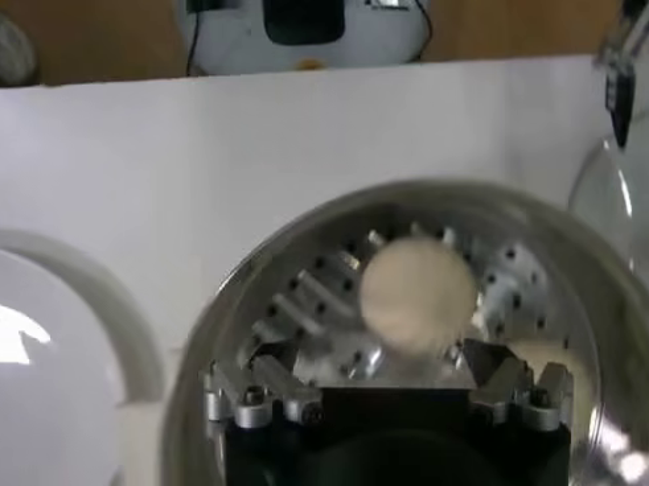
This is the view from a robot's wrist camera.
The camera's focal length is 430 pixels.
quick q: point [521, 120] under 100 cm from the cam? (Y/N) Y.
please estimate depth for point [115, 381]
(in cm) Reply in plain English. The z-distance from the camera to point [115, 381] is 42.2 cm.
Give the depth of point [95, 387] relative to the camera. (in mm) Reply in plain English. Measured from the camera, point [95, 387] is 428 mm away.
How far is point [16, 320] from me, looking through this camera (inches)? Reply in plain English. The estimated depth of point [16, 320] from the camera is 17.2 in.
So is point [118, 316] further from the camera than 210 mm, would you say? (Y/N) Y.
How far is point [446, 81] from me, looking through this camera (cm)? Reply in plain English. Point [446, 81] lies at roughly 44.5 cm from the camera.
